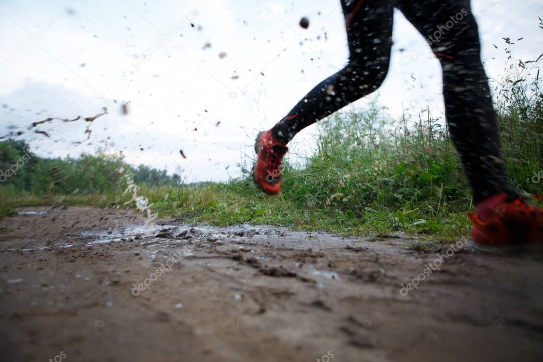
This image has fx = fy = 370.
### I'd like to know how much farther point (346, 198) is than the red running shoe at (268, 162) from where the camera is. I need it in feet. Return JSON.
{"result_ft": 1.2}

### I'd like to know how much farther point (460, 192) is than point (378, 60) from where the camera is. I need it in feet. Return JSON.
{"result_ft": 1.5}

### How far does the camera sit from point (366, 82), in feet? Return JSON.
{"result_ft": 4.1}

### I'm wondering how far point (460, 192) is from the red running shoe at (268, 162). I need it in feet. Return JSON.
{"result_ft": 2.8}

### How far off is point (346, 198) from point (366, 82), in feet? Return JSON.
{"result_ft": 2.7}

